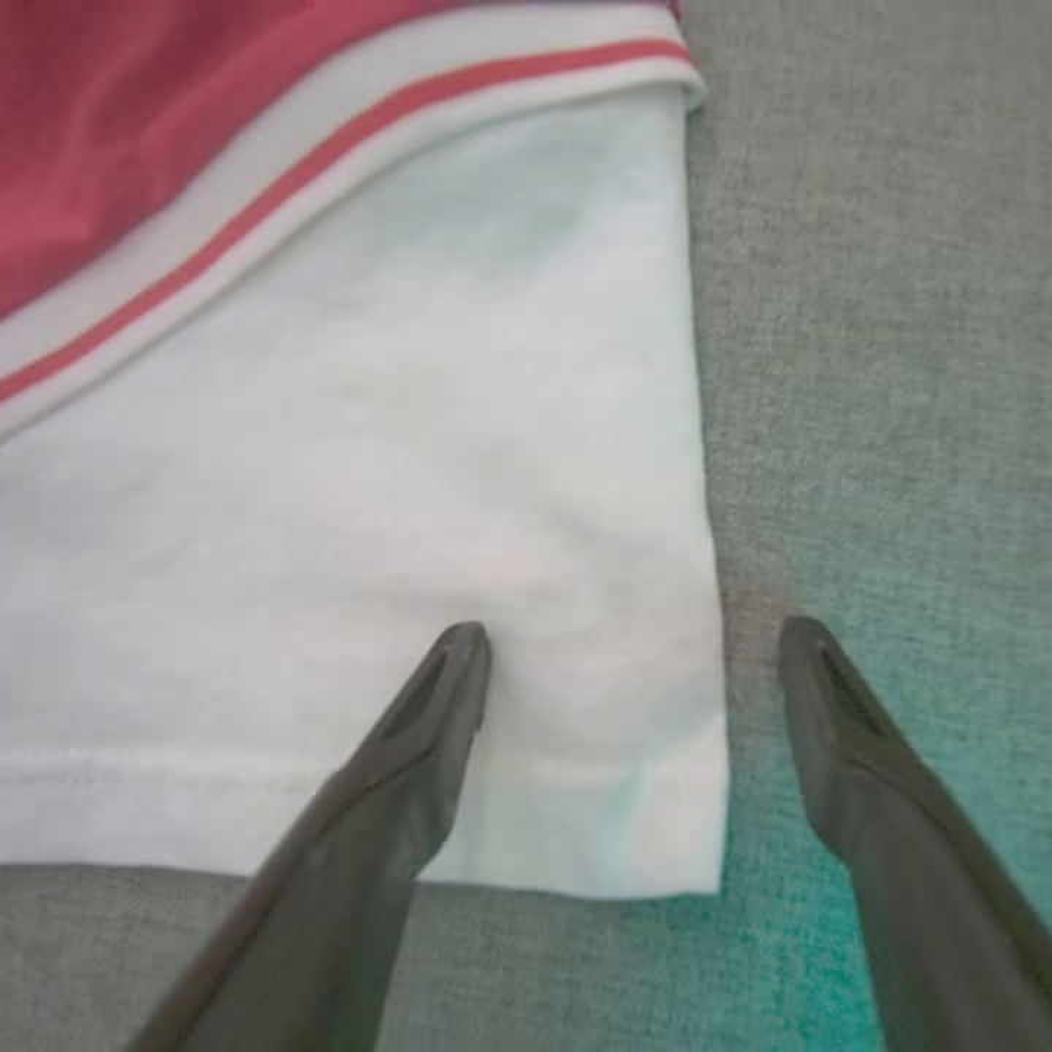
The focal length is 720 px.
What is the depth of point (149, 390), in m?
0.113
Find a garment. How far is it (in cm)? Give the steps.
Position in the image: (304, 436)
Opposite edges: (186, 92), (217, 869)
Apparent size = √((217 − 186)² + (869 − 92)²) = 778 px
Real size ≈ 11.7 cm
Depth = focal length × real size / apparent size = 720 × 11.7 / 778 = 10.8 cm
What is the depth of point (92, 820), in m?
0.107
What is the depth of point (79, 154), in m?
0.110
